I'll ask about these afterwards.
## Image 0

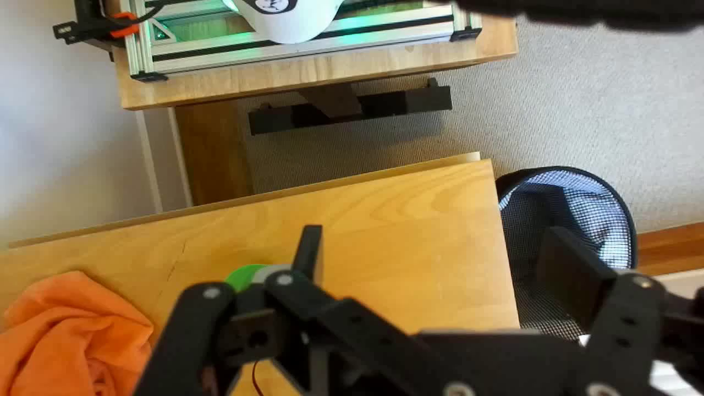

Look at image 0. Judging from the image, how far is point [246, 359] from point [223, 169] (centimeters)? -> Approximately 136.2 centimetres.
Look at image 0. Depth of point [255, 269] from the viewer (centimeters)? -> Approximately 57.0 centimetres.
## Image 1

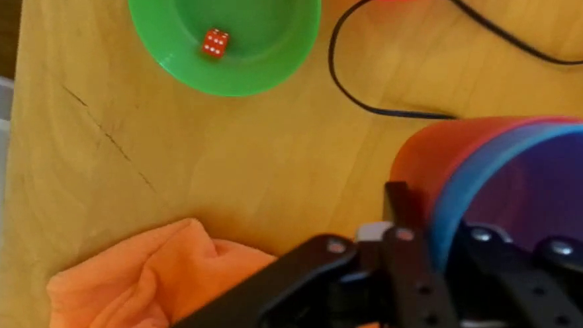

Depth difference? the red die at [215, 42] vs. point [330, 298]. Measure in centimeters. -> Approximately 22.8 centimetres.
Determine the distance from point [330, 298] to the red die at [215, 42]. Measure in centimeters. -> Approximately 26.5 centimetres.
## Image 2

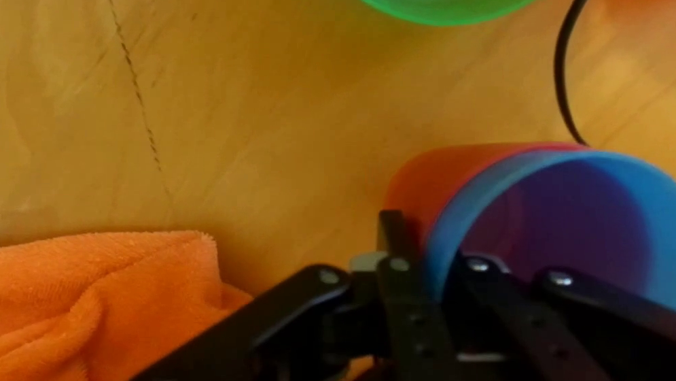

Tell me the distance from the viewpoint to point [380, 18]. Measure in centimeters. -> Approximately 23.2 centimetres.
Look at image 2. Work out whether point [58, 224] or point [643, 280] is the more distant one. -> Point [58, 224].
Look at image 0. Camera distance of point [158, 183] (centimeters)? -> Approximately 127.3 centimetres.
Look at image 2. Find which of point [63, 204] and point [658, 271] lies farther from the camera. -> Point [63, 204].
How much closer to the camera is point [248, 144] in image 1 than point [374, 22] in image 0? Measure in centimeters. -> 16.3 centimetres.
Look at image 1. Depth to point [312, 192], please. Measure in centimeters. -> Approximately 41.4 centimetres.
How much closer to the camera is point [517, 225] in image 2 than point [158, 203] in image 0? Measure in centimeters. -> 104.1 centimetres.
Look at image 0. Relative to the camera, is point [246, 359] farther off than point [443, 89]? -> No.
